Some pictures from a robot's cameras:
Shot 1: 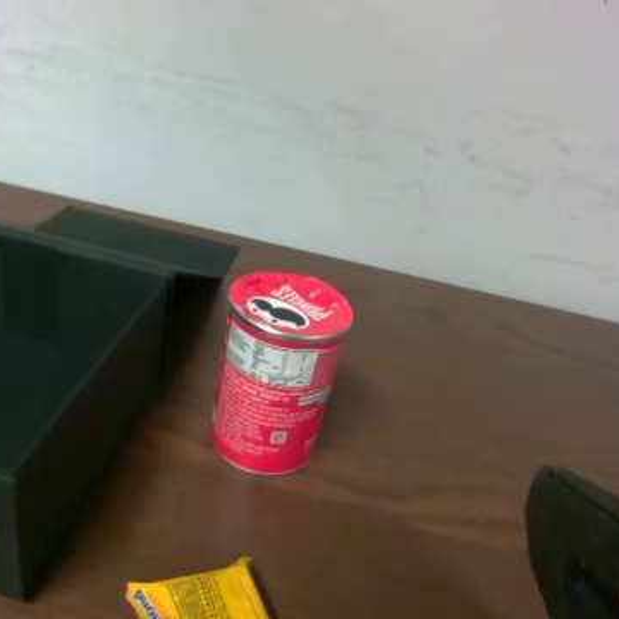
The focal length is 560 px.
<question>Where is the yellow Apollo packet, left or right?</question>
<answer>Left.</answer>
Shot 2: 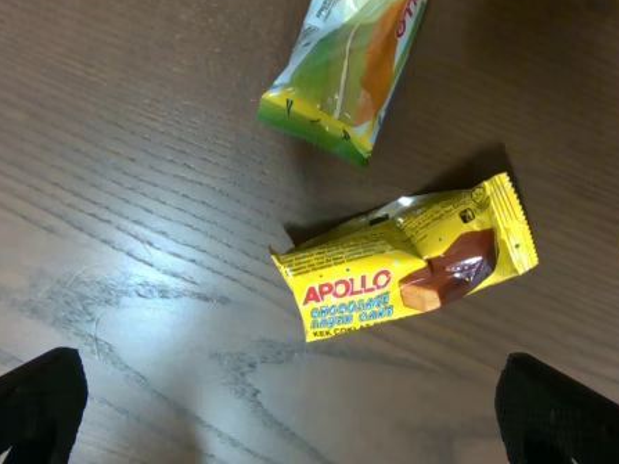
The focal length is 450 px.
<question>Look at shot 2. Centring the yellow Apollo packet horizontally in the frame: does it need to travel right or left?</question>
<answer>Left.</answer>
